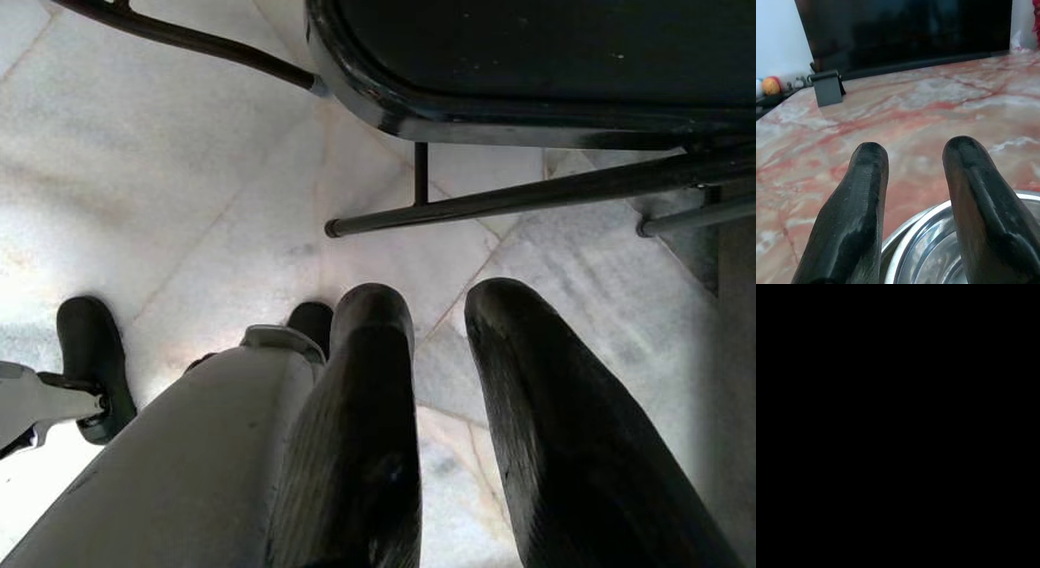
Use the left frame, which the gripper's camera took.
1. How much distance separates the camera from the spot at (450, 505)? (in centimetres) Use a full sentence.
Seen from the camera, the spot at (450, 505) lies at a depth of 65.3 centimetres.
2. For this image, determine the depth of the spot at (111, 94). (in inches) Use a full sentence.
The distance between the lens and the spot at (111, 94) is 23.7 inches.
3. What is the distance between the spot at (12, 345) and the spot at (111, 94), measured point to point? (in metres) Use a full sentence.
The spot at (12, 345) and the spot at (111, 94) are 0.347 metres apart.
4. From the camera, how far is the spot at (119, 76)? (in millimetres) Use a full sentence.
The spot at (119, 76) sits 600 millimetres from the camera.
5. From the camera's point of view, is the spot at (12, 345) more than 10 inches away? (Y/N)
Y
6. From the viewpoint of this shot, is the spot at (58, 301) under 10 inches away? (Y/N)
N
